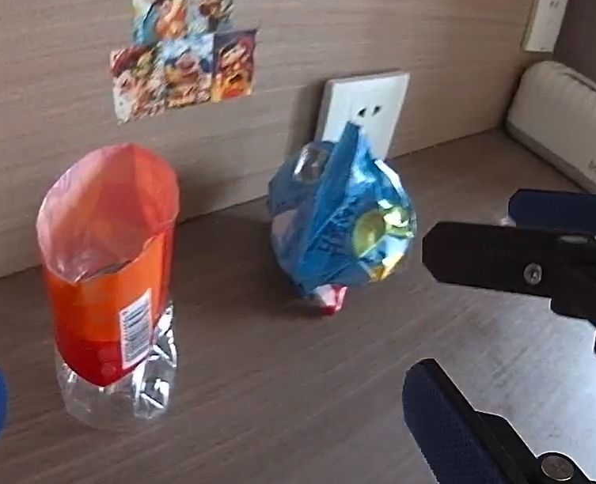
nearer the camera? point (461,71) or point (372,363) point (372,363)
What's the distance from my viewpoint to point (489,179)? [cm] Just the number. 43
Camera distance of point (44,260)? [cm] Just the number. 13
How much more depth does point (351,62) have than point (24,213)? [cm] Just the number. 9
